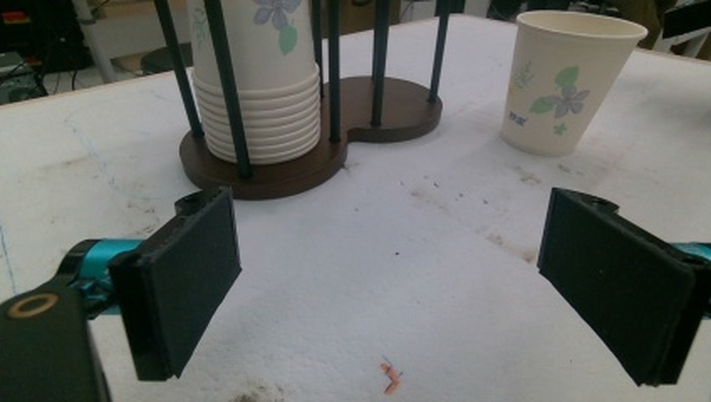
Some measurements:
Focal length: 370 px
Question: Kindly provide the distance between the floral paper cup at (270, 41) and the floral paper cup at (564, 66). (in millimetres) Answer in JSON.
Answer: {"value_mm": 171}

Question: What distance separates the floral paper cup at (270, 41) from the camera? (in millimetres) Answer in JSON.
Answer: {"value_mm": 176}

